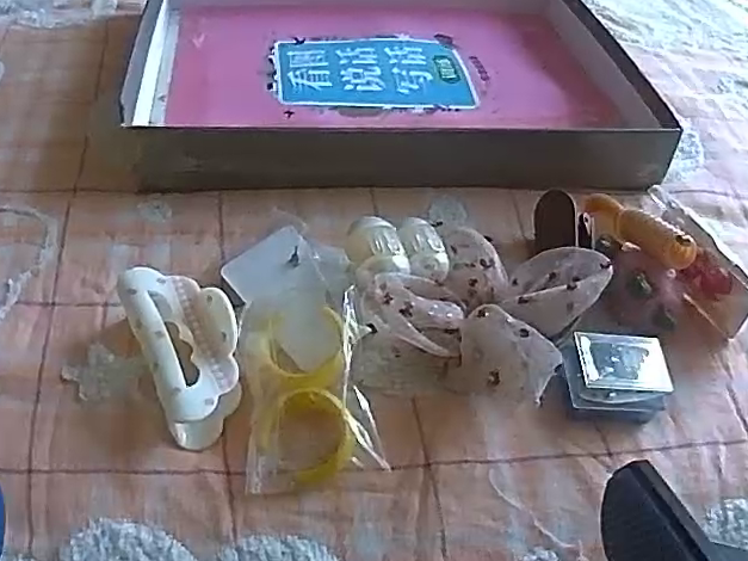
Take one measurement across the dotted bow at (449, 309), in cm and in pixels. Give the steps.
Physical size: about 9.2 cm
Endpoints: (356, 303), (576, 318)
Size in pixels = sqrt((576 - 356)^2 + (318 - 303)^2) = 221 px
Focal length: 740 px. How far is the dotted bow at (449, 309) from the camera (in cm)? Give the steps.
Distance = focal length * physical size / size in pixels = 740 * 9.2 / 221 = 30.8 cm
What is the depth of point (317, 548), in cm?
25.5
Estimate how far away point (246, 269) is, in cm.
32.7
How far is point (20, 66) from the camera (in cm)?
45.8
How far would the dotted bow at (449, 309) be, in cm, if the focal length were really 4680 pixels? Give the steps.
Distance = focal length * physical size / size in pixels = 4680 * 9.2 / 221 = 194.8 cm
